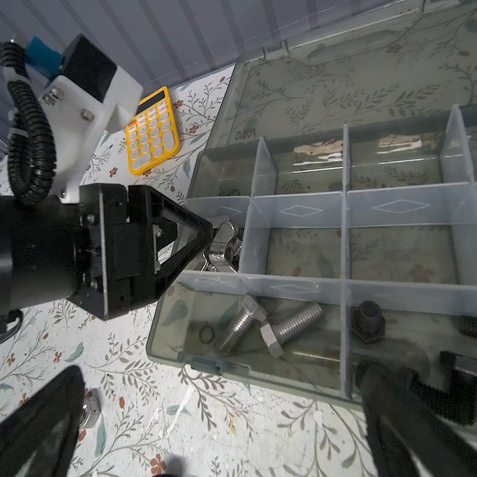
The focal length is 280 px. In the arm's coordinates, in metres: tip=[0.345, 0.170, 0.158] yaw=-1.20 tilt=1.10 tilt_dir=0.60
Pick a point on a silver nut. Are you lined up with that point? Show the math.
Silver nut: at (91, 405)
Going straight down, the gripper lands at: (301, 401)
Gap right in the picture ≈ -0.203 m
Gap up in the picture ≈ 0.000 m
Picture right, in the arm's axes = (cos(yaw), sin(yaw)) = (cos(-1.20), sin(-1.20)) = (0.362, -0.932)
Picture up, in the arm's axes = (-sin(yaw), cos(yaw)) = (0.932, 0.362)
Move = gap right × picture right + gap up × picture up = -0.203 × (0.362, -0.932) + 0.000 × (0.932, 0.362) = (-0.073, 0.189) m
Goal = tip + move = (0.345, 0.170) + (-0.073, 0.189) = (0.272, 0.359) m
Length of the move = √((-0.073)² + 0.189²) = 0.203 m
Lined up (within 0.02 m)? 0.203 ≥ 0.02, so no
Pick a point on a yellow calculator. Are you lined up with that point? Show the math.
Yellow calculator: at (152, 132)
Going straight down, the gripper lands at: (301, 401)
Gap right in the picture ≈ -0.168 m
Gap up in the picture ≈ 0.330 m
Picture right, in the arm's axes = (cos(yaw), sin(yaw)) = (cos(-1.20), sin(-1.20)) = (0.362, -0.932)
Picture up, in the arm's axes = (-sin(yaw), cos(yaw)) = (0.932, 0.362)
Move = gap right × picture right + gap up × picture up = -0.168 × (0.362, -0.932) + 0.330 × (0.932, 0.362) = (0.247, 0.276) m
Goal = tip + move = (0.345, 0.170) + (0.247, 0.276) = (0.592, 0.446) m
Length of the move = √(0.247² + 0.276²) = 0.370 m
Lined up (within 0.02 m)? 0.370 ≥ 0.02, so no
